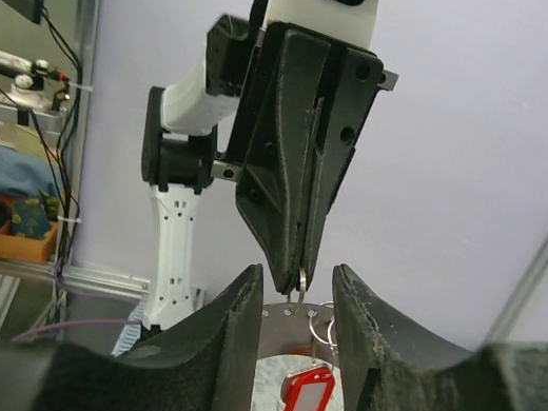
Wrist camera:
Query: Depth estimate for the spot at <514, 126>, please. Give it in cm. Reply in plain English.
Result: The distance from the camera to the spot at <514, 126> is 80.2 cm.
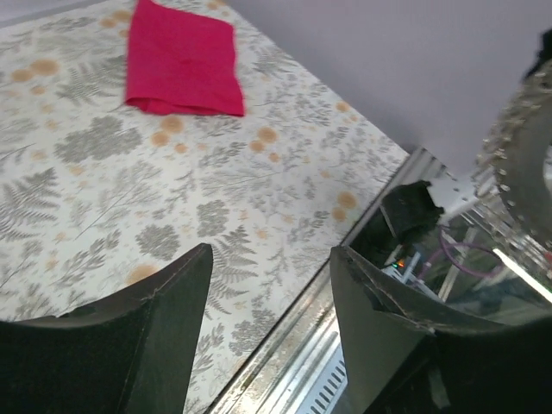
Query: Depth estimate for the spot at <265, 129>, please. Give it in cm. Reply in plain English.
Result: The distance from the camera to the spot at <265, 129> is 67.3 cm.
